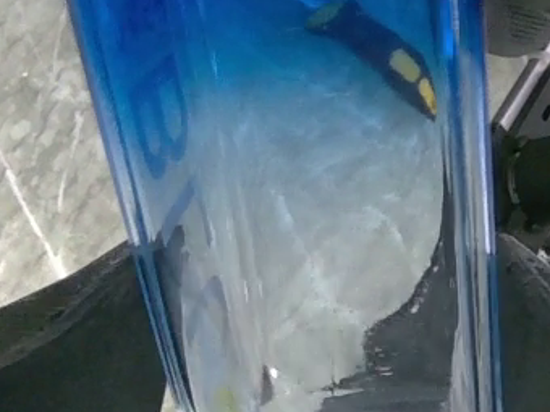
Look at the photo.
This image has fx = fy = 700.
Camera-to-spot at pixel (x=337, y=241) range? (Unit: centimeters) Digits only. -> 10.9
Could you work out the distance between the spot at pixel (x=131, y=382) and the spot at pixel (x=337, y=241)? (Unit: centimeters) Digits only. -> 4.0
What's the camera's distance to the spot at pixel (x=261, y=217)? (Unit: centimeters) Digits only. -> 11.0
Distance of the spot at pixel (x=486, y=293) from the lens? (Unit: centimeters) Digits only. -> 11.2
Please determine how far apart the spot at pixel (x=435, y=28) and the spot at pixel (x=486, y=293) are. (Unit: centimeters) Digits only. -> 4.4
